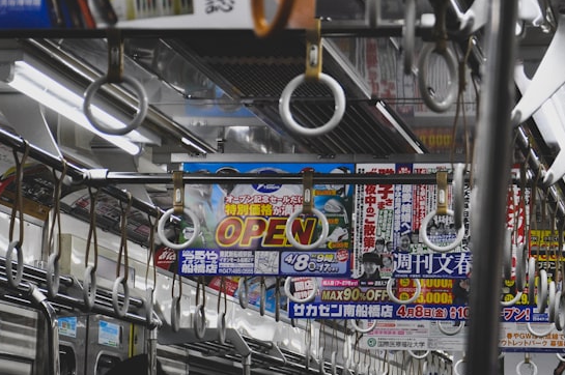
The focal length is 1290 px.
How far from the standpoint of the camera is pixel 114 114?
752cm

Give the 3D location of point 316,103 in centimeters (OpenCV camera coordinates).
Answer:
(17, -42, 644)

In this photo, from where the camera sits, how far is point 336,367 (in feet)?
36.6

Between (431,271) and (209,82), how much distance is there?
6.83 feet

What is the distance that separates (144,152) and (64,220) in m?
0.77

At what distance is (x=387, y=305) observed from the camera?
9.37m

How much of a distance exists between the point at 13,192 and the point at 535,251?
3.35 meters

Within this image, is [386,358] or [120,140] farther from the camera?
[386,358]

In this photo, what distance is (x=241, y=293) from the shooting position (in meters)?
8.13

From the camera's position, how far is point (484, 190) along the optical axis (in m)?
1.52

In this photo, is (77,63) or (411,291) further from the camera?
(411,291)

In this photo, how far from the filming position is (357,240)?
25.5 ft

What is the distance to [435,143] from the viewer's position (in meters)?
7.63

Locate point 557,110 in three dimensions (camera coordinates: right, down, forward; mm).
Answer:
(1308, -368, 6087)

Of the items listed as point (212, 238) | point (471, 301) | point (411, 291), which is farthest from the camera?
point (411, 291)

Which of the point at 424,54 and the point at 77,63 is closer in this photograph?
the point at 424,54

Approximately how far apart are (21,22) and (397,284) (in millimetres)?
6694

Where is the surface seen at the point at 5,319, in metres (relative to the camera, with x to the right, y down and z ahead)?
(-1.69, 0.81, 7.94)

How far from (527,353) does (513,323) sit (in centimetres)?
328

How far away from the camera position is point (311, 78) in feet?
9.33

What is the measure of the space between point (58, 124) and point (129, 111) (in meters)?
0.82

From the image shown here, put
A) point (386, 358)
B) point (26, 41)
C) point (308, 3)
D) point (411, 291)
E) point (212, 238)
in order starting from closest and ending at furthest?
1. point (308, 3)
2. point (26, 41)
3. point (212, 238)
4. point (411, 291)
5. point (386, 358)

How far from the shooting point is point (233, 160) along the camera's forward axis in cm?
705
